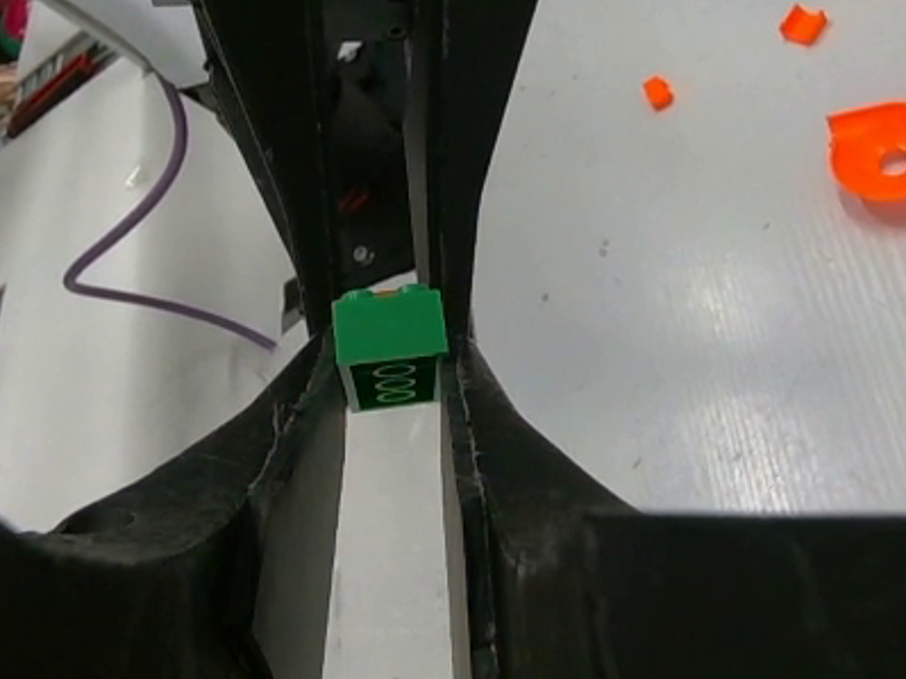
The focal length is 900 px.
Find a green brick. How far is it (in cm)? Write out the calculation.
Pixel: (391, 339)
Edge pixels: (336, 353), (447, 342)
Apparent size = √((447 - 336)² + (353 - 342)²) = 112 px
True size ≈ 1.6 cm
Distance from the camera = focal length × true size / apparent size = 900 × 1.6 / 112 = 12.9 cm
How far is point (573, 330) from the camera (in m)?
0.457
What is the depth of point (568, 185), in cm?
49.9
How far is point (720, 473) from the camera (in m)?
0.382
